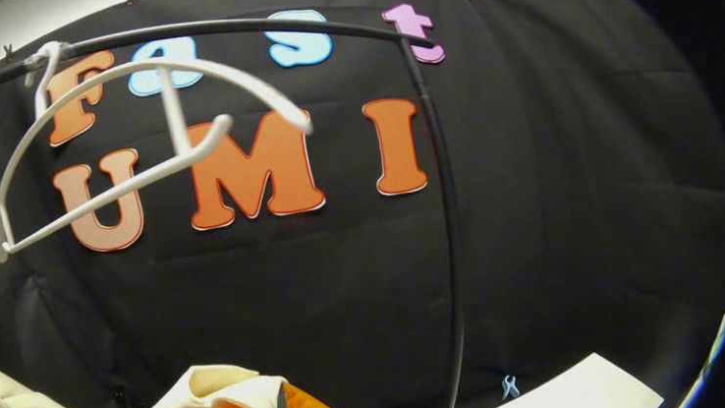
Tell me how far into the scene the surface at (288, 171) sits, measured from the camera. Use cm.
~85.3 centimeters
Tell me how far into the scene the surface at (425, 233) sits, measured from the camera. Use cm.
~98.8 centimeters
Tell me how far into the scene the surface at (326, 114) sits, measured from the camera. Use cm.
~88.0 centimeters
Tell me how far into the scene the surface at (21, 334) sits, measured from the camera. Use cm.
~47.0 centimeters
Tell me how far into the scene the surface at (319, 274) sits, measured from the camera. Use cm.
~89.5 centimeters
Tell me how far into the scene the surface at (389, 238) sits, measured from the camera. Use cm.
~95.0 centimeters
